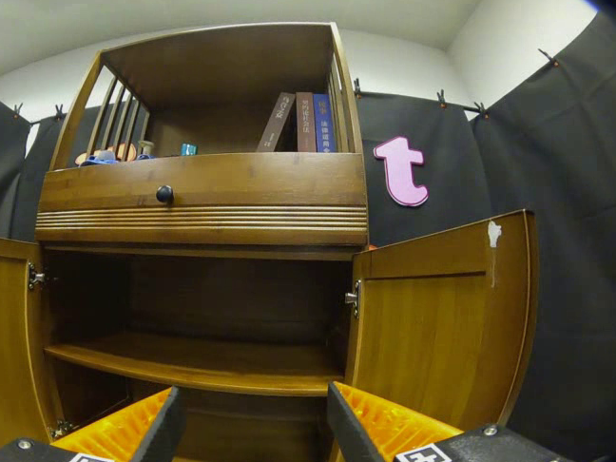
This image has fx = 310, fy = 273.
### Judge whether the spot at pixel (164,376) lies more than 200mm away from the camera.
Yes.

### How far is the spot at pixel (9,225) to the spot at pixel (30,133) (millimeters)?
About 581mm.

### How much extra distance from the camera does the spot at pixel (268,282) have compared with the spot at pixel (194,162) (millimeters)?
About 362mm.

